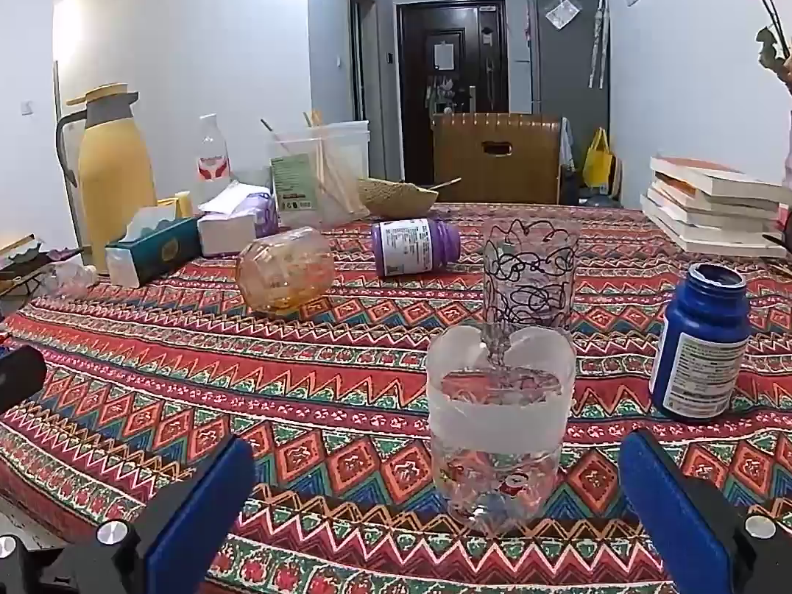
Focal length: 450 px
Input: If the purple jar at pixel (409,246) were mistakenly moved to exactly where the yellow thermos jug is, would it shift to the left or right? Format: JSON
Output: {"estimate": "left"}
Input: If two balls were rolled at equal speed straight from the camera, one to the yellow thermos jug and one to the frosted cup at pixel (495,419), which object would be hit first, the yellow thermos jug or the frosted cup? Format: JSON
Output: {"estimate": "the frosted cup"}
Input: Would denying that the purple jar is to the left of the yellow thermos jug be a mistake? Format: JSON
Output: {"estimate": "no"}
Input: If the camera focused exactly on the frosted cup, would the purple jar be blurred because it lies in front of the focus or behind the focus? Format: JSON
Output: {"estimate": "behind the focus"}
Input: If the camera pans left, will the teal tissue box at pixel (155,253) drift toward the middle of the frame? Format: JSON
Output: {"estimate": "yes"}
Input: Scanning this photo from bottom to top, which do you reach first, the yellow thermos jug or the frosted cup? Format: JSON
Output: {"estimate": "the frosted cup"}
